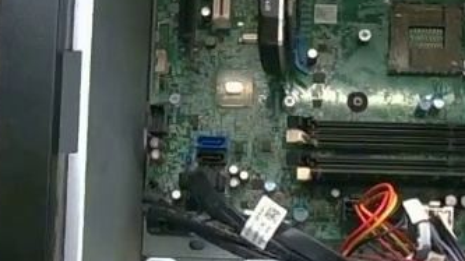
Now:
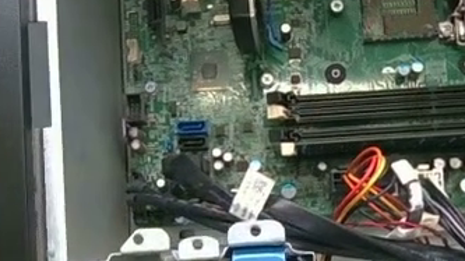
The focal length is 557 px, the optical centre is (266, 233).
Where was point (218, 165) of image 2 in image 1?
[234, 182]
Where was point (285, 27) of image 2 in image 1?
[312, 52]
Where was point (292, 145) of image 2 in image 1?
[308, 171]
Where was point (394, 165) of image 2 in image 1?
[406, 203]
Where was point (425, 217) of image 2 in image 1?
[431, 256]
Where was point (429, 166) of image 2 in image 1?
[440, 203]
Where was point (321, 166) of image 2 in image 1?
[335, 193]
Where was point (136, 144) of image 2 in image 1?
[155, 154]
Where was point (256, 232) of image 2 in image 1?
out of view
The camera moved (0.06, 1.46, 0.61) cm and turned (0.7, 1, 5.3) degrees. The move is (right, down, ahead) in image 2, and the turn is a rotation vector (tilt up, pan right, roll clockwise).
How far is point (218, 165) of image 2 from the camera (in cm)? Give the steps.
In image 1: (234, 182)
Lens distortion: small
With the camera's turn undone = (234, 182) rotated by (-0.7, -1, -5.3) degrees = (220, 192)
Shift in y = 192 - 165 = 27 px
Pixels from centre = 192 - 233 = -41 px
Depth = (focal length · move down - pixels from centre · move ahead) / shift = (557 · 1.46 - (-41) · 0.61) / 27 = (813.22 - (-25.01)) / 27 = 838.23 / 27 = 31.0 cm
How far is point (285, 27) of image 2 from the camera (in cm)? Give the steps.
In image 1: (312, 52)
Lens distortion: small
With the camera's turn undone = (312, 52) rotated by (-0.7, -1, -5.3) degrees = (286, 57)
Shift in y = 57 - 27 = 30 px
Pixels from centre = 57 - 233 = -176 px
Depth = (focal length · move down - pixels from centre · move ahead) / shift = (557 · 1.46 - (-176) · 0.61) / 30 = (813.22 - (-107.36)) / 30 = 920.58 / 30 = 30.7 cm
